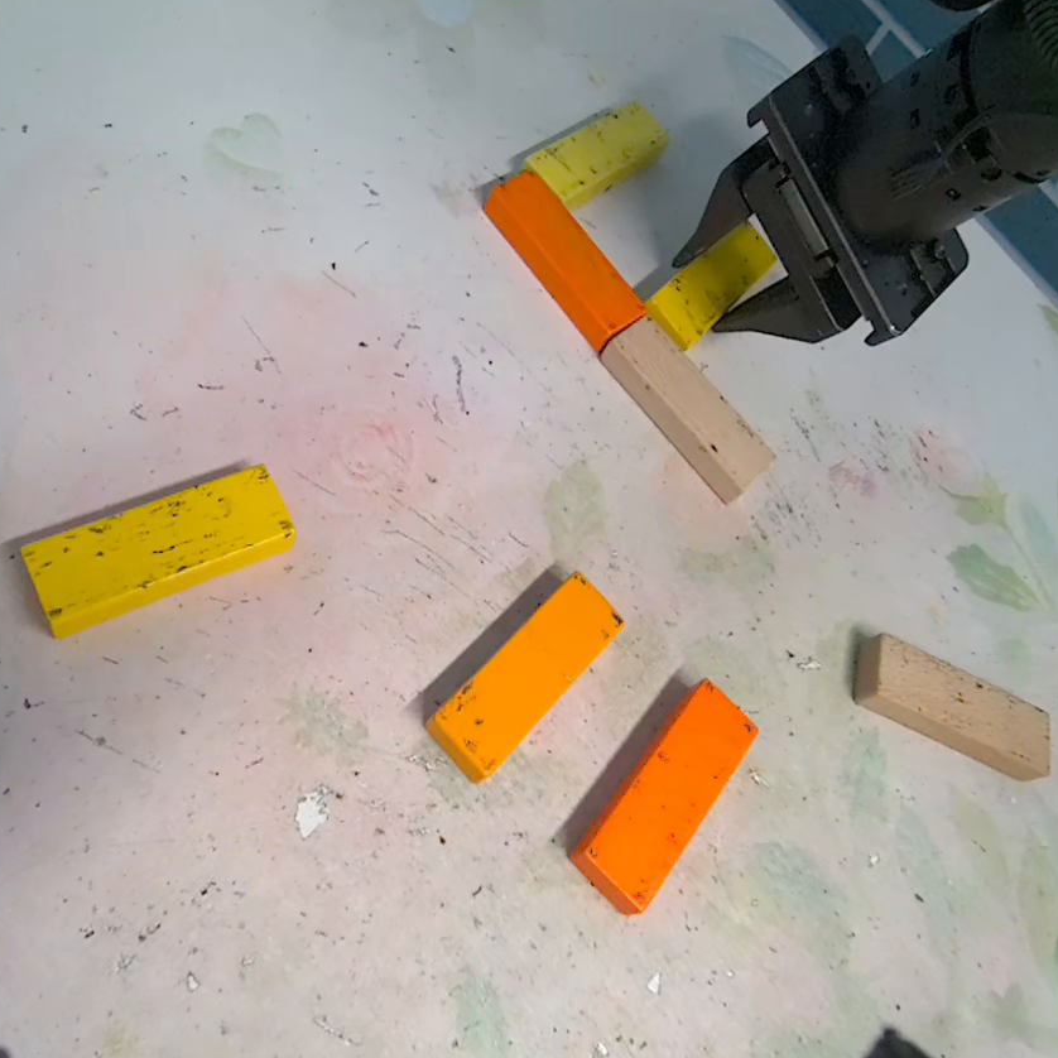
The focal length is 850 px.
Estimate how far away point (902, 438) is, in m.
0.44
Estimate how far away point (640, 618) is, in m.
0.35
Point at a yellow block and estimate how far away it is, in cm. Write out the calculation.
Pixel: (107, 567)
Edges: (37, 594), (283, 502)
Apparent size = √((283 − 37)² + (594 − 502)²) = 263 px
True size ≈ 8.7 cm
Depth = focal length × true size ÷ apparent size = 850 × 8.7 ÷ 263 = 28.1 cm
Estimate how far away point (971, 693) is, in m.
0.37
